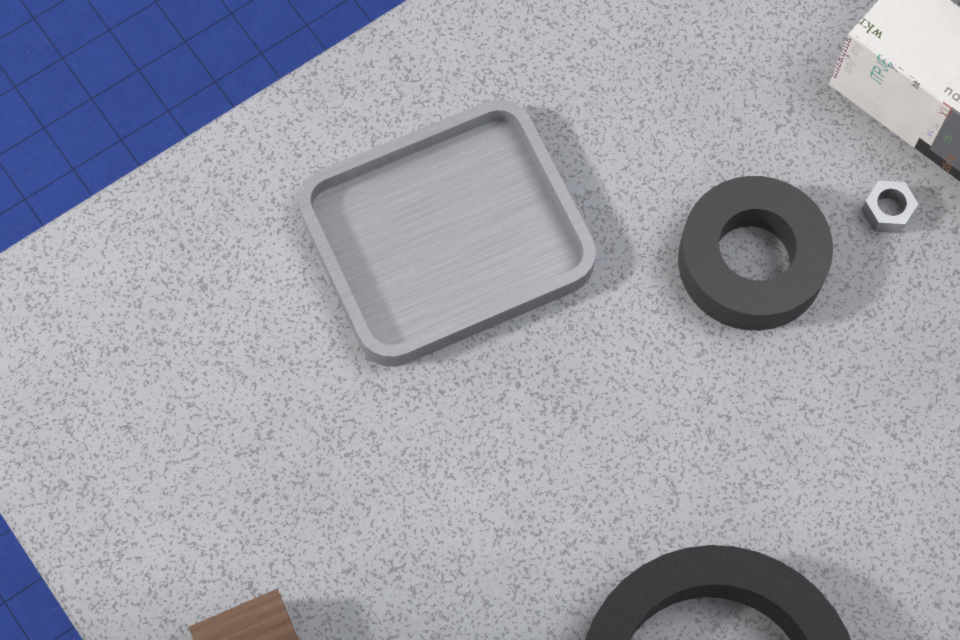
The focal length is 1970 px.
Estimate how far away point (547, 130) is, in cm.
85.1
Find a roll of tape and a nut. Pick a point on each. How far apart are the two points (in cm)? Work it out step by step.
Roll of tape: pixel (768, 214), depth ≈ 82.2 cm
Nut: pixel (892, 193), depth ≈ 83.6 cm
Difference across the image ≈ 5.6 cm
Depth difference = 83.6 - 82.2 = 1.4 cm
Straight-line distance = sqrt(difference across the image^2 + depth difference^2) = sqrt(5.6^2 + 1.4^2) = 5.8 cm
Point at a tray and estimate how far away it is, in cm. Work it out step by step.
Pixel: (446, 232)
Opposite edges: (330, 281), (562, 181)
Apparent size = sqrt((562 - 330)^2 + (281 - 181)^2) = 253 px
Physical size ≈ 10.6 cm
Distance from the camera = focal length * physical size / apparent size = 1970 * 10.6 / 253 = 82.5 cm
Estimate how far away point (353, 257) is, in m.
0.827
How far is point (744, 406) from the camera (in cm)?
80.9
